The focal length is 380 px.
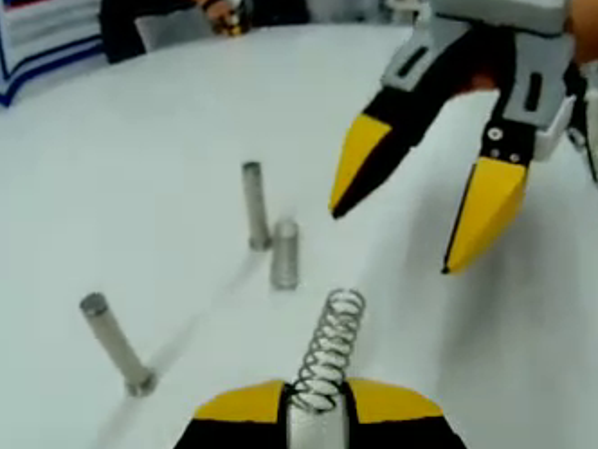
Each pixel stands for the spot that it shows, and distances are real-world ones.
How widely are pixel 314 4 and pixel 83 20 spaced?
4.865ft

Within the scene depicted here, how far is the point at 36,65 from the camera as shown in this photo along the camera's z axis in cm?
169.8

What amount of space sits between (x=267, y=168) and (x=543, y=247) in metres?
0.24

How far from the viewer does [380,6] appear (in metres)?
3.01

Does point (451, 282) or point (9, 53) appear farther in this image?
point (9, 53)

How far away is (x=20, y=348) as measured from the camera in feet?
0.58

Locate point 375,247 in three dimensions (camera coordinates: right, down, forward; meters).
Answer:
(0.049, 0.015, 0.243)

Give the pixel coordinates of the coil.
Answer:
(326, 348)

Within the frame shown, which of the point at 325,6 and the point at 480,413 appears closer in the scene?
the point at 480,413

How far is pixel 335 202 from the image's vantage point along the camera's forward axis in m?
0.17

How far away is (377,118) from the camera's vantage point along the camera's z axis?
0.566 ft

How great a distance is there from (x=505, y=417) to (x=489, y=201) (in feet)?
0.32

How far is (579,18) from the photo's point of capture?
17.8cm

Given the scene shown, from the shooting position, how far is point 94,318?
130 millimetres

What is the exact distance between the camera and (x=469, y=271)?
21.7 centimetres

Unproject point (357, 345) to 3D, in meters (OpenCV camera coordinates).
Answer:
(0.029, 0.060, 0.182)

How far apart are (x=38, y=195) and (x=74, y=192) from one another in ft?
0.17

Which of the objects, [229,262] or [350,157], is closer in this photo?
[350,157]
